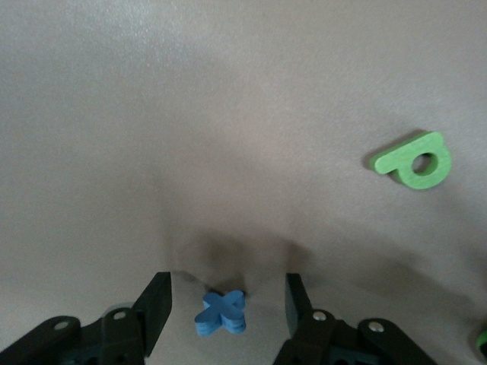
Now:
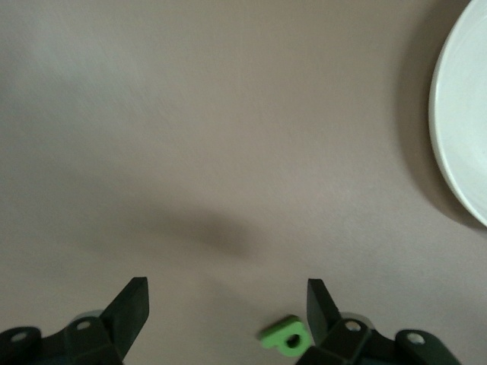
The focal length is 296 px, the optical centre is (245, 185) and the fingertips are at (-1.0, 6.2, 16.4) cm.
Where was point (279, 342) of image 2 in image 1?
[403, 164]
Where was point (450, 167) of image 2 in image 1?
out of view
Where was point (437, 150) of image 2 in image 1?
out of view
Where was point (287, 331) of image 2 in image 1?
[414, 147]
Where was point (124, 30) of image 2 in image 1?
out of view
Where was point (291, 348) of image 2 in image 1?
[419, 175]
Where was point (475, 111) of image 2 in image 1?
out of view
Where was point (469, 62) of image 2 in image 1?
out of view
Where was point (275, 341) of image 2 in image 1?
[394, 163]
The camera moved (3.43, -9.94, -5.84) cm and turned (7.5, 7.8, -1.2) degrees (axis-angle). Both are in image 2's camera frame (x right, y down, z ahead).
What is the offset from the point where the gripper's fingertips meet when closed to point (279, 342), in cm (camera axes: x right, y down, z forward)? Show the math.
In image 1: (403, 164)
Lens distortion: small
With the camera's turn undone = (403, 164) rotated by (-7.5, -7.8, 1.2) degrees = (354, 206)
Shift in y = 206 − 342 = -136 px
Pixels from centre = 206 − 185 = 21 px
Depth = (focal length × move down − pixels from centre × move ahead) ÷ shift = (296 × (-9.94) − 21 × (-5.84)) ÷ (-136) = (-2942.24 − (-122.64)) ÷ (-136) = -2819.6 ÷ (-136) = 20.7 cm
Right of the camera = (x − centre x) × depth ÷ focal length = (279 − 245) × 20.7 ÷ 296 = 2.4 cm
Down from the camera = (y − centre y) × depth ÷ focal length = (342 − 185) × 20.7 ÷ 296 = 11.0 cm
From the fingertips = (right, down, depth) − fingertips = (2.4, 11.0, 20.7) − (-1.0, 6.2, 16.4) = (3.4, 4.8, 4.3) cm
Between the fingers? no
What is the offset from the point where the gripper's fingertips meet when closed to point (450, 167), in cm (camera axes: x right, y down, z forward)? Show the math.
In image 1: out of view, so can't triangulate
Estimated depth ≈ 19.8 cm
Right of the camera ≈ 13.9 cm
Down from the camera ≈ -1.2 cm
From the fingertips = (right, down, depth) − fingertips = (13.9, -1.2, 19.8) − (-1.0, 6.2, 16.4) = (14.9, -7.4, 3.4) cm
Between the fingers? no
